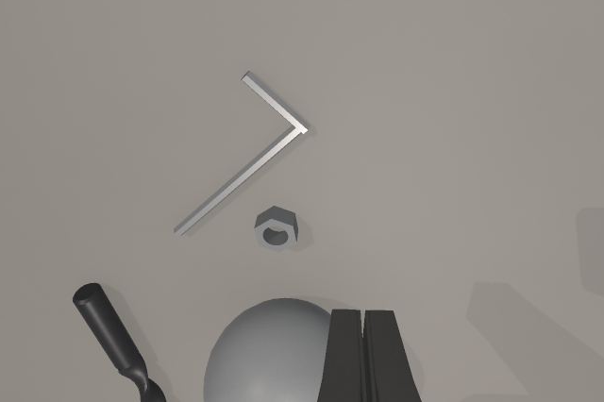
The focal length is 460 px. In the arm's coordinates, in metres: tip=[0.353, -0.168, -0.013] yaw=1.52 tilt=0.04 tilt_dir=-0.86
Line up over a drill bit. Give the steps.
Drill bit: at (115, 340)
Where the gripper would land: (354, 168)
Offset right in the image: about -0.111 m
Offset up in the image: about -0.099 m
Image right, in the arm's axes = (cos(yaw), sin(yaw)) = (cos(1.52), sin(1.52)) = (0.051, 0.999)
Image up, in the arm's axes = (-sin(yaw), cos(yaw)) = (-0.999, 0.051)
Move = offset right * image right + offset up * image up = -0.111 * (0.051, 0.999) + (-0.099) * (-0.999, 0.051) = (0.093, -0.116) m
Target = tip + move = (0.353, -0.168) + (0.093, -0.116) = (0.446, -0.284) m
Distance to move = sqrt(0.093^2 + (-0.116)^2) = 0.149 m
Lined up already (within 0.02 m)? 0.149 >= 0.02, so no
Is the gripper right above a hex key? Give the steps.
Hex key: at (259, 159)
Where the gripper would land: (354, 168)
Offset right in the image: about -0.036 m
Offset up in the image: about 0.005 m
Image right, in the arm's axes = (cos(yaw), sin(yaw)) = (cos(1.52), sin(1.52)) = (0.051, 0.999)
Image up, in the arm's axes = (-sin(yaw), cos(yaw)) = (-0.999, 0.051)
Move = offset right * image right + offset up * image up = -0.036 * (0.051, 0.999) + 0.005 * (-0.999, 0.051) = (-0.007, -0.036) m
Target = tip + move = (0.353, -0.168) + (-0.007, -0.036) = (0.346, -0.204) m
Distance to move = sqrt((-0.007)^2 + (-0.036)^2) = 0.037 m
Lined up (within 0.02 m)? 0.037 >= 0.02, so no
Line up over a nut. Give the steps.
Nut: at (273, 236)
Where the gripper would land: (354, 168)
Offset right in the image: about -0.032 m
Offset up in the image: about -0.034 m
Image right, in the arm's axes = (cos(yaw), sin(yaw)) = (cos(1.52), sin(1.52)) = (0.051, 0.999)
Image up, in the arm's axes = (-sin(yaw), cos(yaw)) = (-0.999, 0.051)
Move = offset right * image right + offset up * image up = -0.032 * (0.051, 0.999) + (-0.034) * (-0.999, 0.051) = (0.032, -0.034) m
Target = tip + move = (0.353, -0.168) + (0.032, -0.034) = (0.385, -0.202) m
Distance to move = sqrt(0.032^2 + (-0.034)^2) = 0.047 m
Lined up already (within 0.02 m)? 0.047 >= 0.02, so no
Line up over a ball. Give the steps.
Ball: at (270, 354)
Where the gripper would land: (354, 168)
Offset right in the image: about -0.029 m
Offset up in the image: about -0.057 m
Image right, in the arm's axes = (cos(yaw), sin(yaw)) = (cos(1.52), sin(1.52)) = (0.051, 0.999)
Image up, in the arm's axes = (-sin(yaw), cos(yaw)) = (-0.999, 0.051)
Move = offset right * image right + offset up * image up = -0.029 * (0.051, 0.999) + (-0.057) * (-0.999, 0.051) = (0.055, -0.032) m
Target = tip + move = (0.353, -0.168) + (0.055, -0.032) = (0.408, -0.200) m
Distance to move = sqrt(0.055^2 + (-0.032)^2) = 0.064 m
Lined up already (within 0.02 m)? 0.064 >= 0.02, so no
